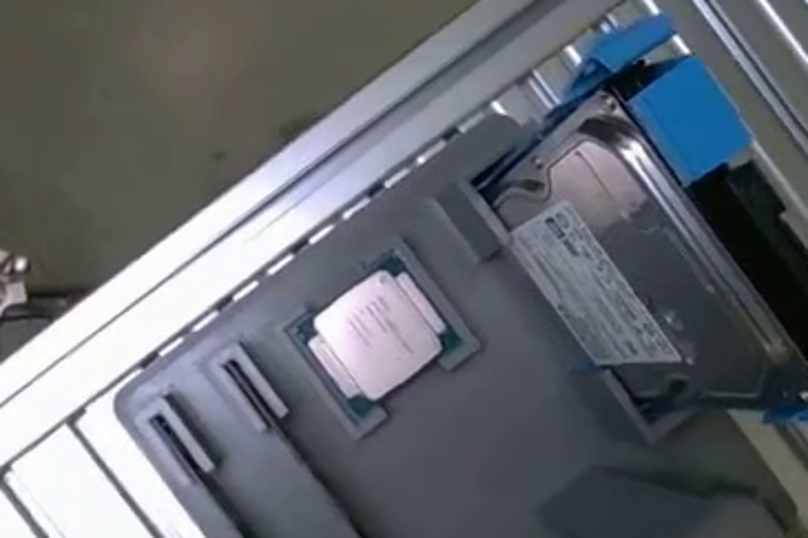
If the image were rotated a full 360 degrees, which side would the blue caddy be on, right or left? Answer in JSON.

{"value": "right"}

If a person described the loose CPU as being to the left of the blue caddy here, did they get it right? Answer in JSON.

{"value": "yes"}

